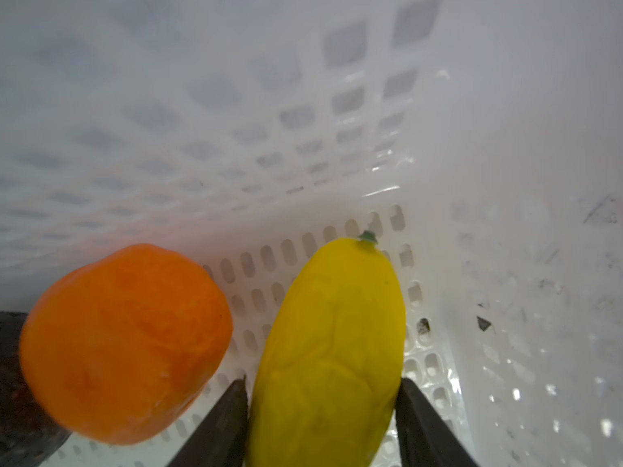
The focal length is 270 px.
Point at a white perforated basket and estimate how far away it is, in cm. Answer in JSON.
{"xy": [332, 126], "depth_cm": 6.0}
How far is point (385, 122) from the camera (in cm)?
6.5
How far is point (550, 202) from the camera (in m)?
0.063
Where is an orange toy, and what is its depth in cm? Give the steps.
Position in the image: (128, 329)
Endpoints: (63, 278), (189, 404)
Apparent span = √((189 − 63)² + (404 − 278)²) = 178 px
True span ≈ 5.2 cm
Distance from the camera = focal length × true span ÷ apparent span = 270 × 5.2 ÷ 178 = 7.9 cm
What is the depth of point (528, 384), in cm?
9.0
